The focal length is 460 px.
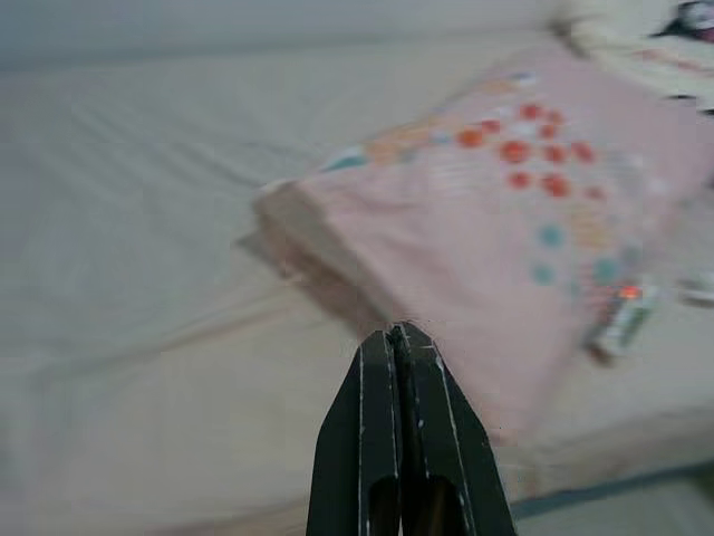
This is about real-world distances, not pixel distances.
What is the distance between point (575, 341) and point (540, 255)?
94mm

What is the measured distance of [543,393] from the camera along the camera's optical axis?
44.8 centimetres

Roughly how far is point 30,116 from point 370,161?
0.68 m

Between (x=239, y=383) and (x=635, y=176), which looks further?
(x=635, y=176)

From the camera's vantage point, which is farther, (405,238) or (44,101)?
(44,101)

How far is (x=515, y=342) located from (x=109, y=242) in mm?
520

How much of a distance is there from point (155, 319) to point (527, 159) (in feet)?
1.55

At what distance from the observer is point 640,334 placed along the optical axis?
547mm

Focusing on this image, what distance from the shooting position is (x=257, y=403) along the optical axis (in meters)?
0.48

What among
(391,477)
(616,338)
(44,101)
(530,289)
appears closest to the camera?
(391,477)

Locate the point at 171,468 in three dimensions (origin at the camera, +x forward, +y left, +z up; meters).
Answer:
(0.442, 0.183, -0.191)

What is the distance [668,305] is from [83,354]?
69.9 cm

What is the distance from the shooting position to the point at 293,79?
882 millimetres

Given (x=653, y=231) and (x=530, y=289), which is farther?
(x=653, y=231)

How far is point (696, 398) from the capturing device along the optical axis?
1.690 feet

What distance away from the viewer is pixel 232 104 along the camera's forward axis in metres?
0.83

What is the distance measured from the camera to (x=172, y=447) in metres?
0.45

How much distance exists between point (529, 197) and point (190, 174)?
499 millimetres

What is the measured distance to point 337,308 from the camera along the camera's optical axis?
0.55 meters

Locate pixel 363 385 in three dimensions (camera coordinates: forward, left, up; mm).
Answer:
(84, 0, -21)

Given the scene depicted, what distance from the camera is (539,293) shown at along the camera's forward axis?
459 millimetres

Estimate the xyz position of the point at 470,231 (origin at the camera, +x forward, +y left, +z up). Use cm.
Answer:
(47.2, -11.2, 3.9)

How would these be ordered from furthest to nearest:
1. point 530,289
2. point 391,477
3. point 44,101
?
1. point 44,101
2. point 530,289
3. point 391,477
